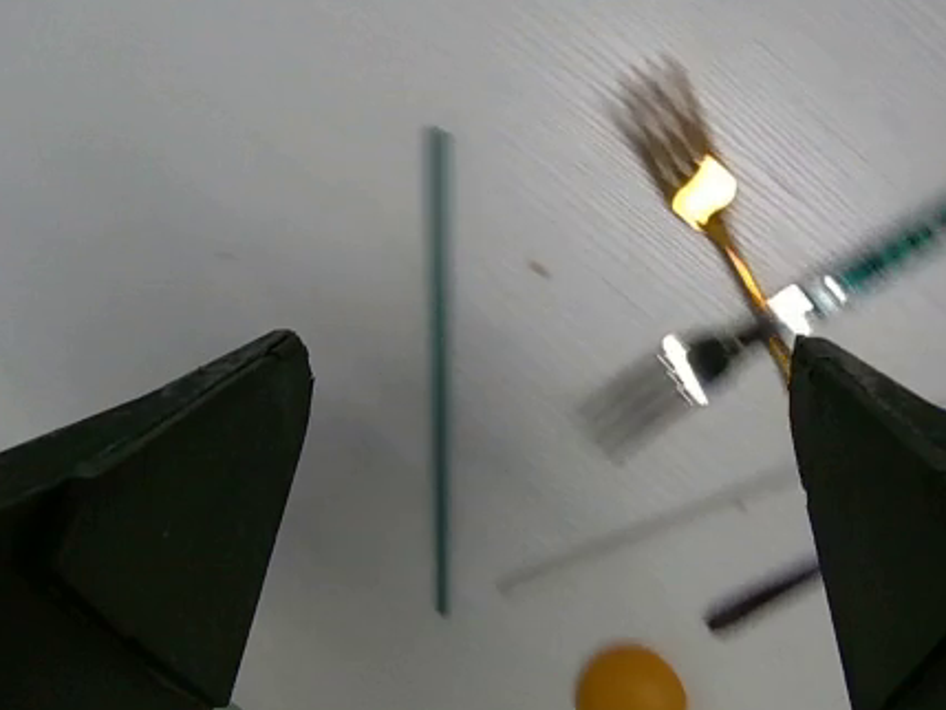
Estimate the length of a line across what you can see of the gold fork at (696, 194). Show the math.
Real size ≈ 2.8 cm
Endpoints: (668, 207), (732, 178)
Size in the image = √((732 − 668)² + (207 − 178)²) = 70 px
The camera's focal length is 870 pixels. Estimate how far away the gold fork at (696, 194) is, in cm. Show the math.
Distance = focal length × real size ÷ size in the image = 870 × 2.8 ÷ 70 = 34.8 cm
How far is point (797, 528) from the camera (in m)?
0.34
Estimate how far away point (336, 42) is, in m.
0.33
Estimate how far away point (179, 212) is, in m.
0.33
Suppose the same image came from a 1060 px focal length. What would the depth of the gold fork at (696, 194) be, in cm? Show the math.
Distance = focal length × real size ÷ size in the image = 1060 × 2.8 ÷ 70 = 42.4 cm
